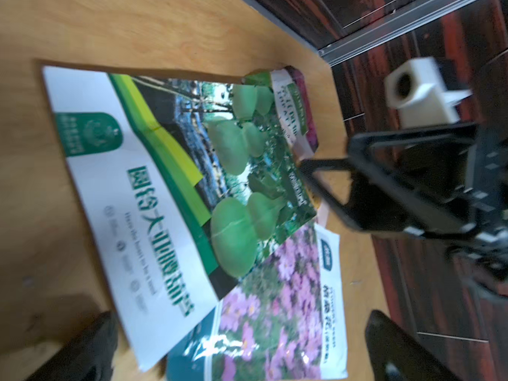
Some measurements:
Where does the mixed-flower packet at [271, 335] sit laterally compared with the fingertips? (Unit: centimeters) Answer in JSON. Positive means right. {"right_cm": 2.1}
Along the tool's up/down axis, how far is the mixed-flower packet at [271, 335] from the gripper's pointing line? (Unit: centimeters) Answer in JSON. Use signs: + is down. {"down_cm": 6.1}
Forward gap along the approach axis between gripper tips and the mixed-flower packet at [271, 335]? (Unit: centimeters) Answer in JSON. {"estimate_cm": 3.5}
